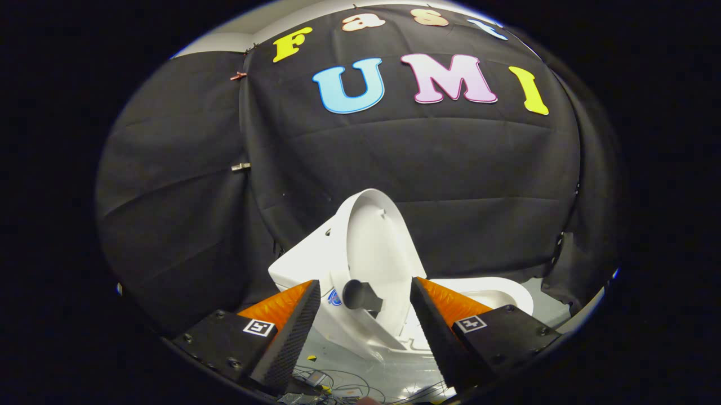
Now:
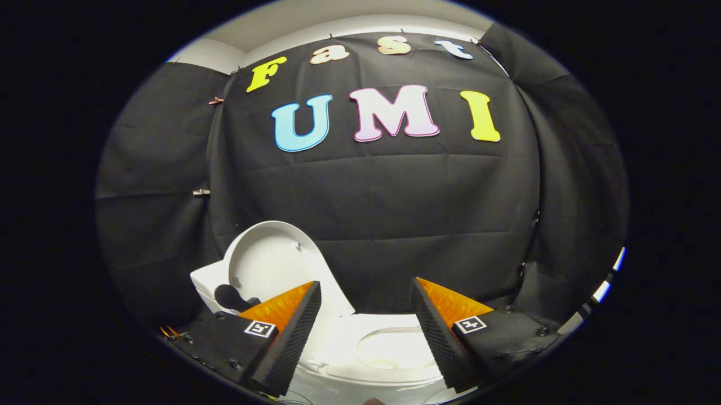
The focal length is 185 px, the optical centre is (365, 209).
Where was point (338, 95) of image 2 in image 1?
[387, 58]
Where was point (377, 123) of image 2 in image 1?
[437, 86]
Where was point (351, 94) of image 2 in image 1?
[403, 58]
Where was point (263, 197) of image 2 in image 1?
[316, 162]
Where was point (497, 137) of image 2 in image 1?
[546, 111]
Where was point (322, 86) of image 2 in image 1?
[366, 50]
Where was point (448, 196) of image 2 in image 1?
[507, 162]
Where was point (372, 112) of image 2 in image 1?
[430, 76]
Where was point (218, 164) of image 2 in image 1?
[255, 135]
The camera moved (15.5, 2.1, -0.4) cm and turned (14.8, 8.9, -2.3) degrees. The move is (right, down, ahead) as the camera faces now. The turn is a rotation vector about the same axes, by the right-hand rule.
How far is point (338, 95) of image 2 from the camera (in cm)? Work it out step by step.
In image 1: (387, 58)
Lens distortion: too large to triangulate
Depth by eye ≈ 69.3 cm
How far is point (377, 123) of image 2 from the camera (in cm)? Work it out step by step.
In image 1: (437, 86)
Lens distortion: too large to triangulate
Depth by eye ≈ 69.2 cm
